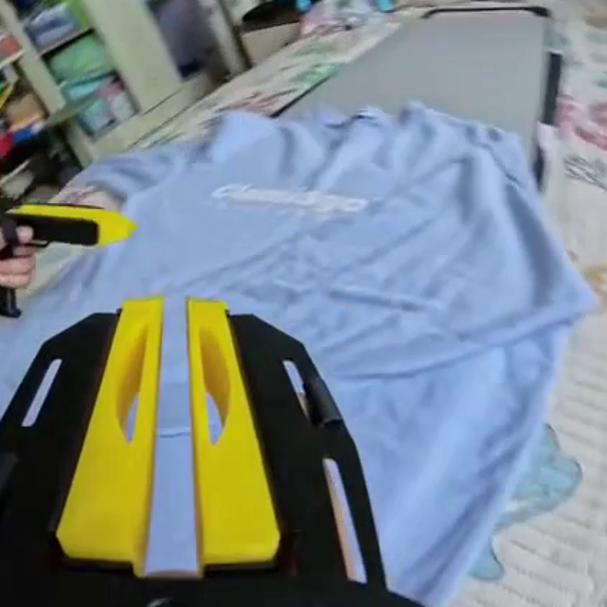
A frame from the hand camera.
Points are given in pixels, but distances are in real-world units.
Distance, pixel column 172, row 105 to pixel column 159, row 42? 0.739 meters
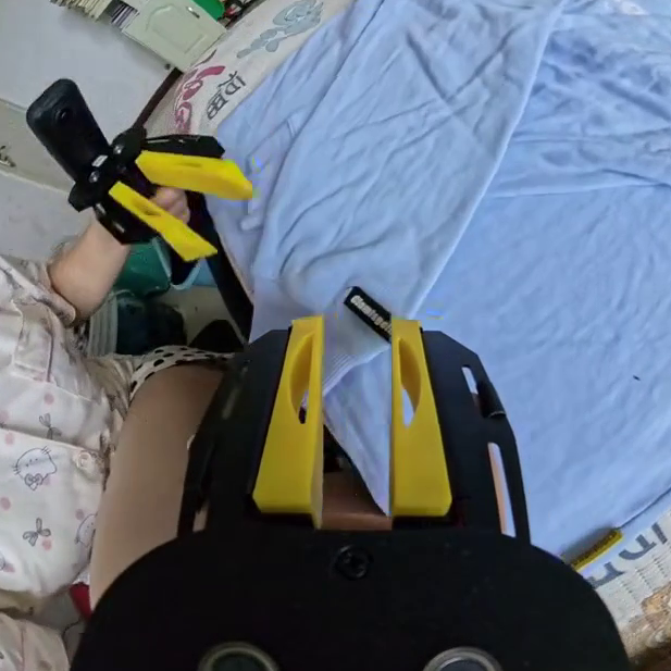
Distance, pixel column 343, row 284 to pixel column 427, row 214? 0.140 meters
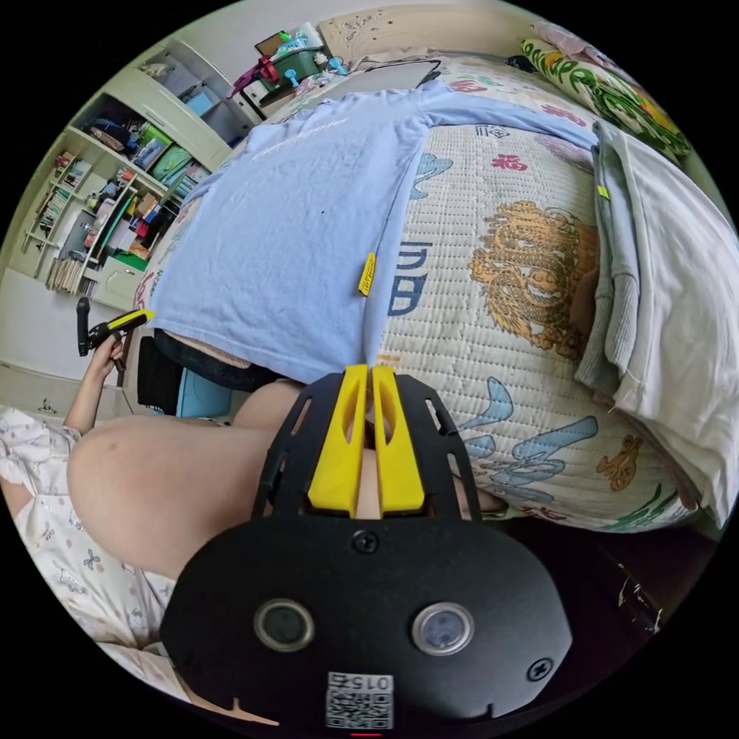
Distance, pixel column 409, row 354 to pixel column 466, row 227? 0.276 meters
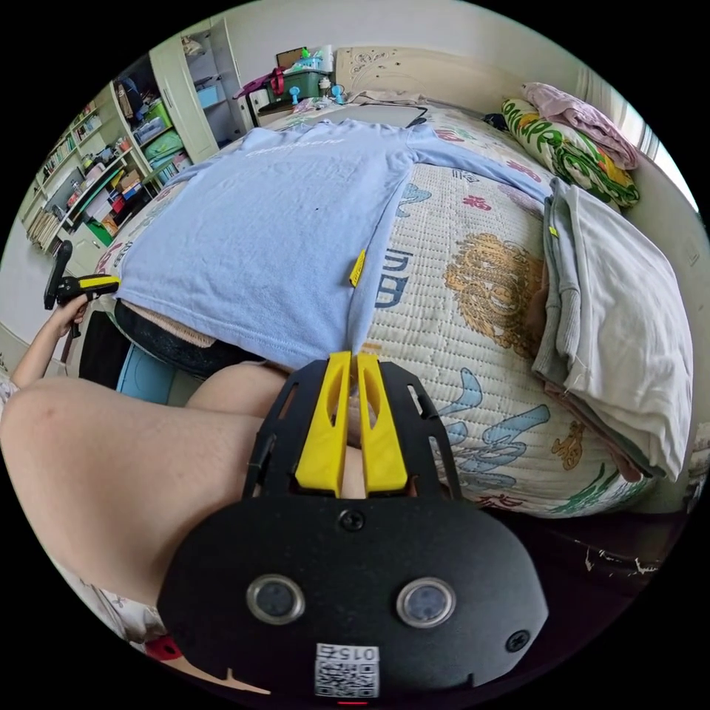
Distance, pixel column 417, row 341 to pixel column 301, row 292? 0.226 meters
